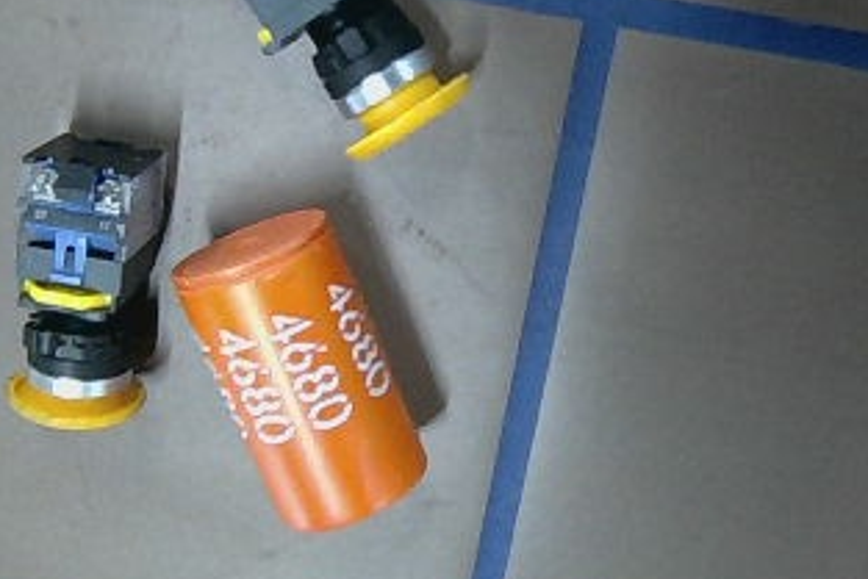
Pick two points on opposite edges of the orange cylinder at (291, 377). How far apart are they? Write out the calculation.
True size ≈ 4.4 cm
Edges: (228, 405), (378, 341)
Apparent size = √((378 - 228)² + (405 - 341)²) = 163 px
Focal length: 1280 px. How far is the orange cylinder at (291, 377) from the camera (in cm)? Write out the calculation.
Distance from the camera = focal length · true size / apparent size = 1280 · 4.4 / 163 = 34.6 cm
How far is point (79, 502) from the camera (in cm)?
40.7
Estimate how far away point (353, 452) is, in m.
0.350
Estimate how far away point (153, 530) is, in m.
0.409
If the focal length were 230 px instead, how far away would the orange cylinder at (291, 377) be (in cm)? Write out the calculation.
Distance from the camera = focal length · true size / apparent size = 230 · 4.4 / 163 = 6.2 cm
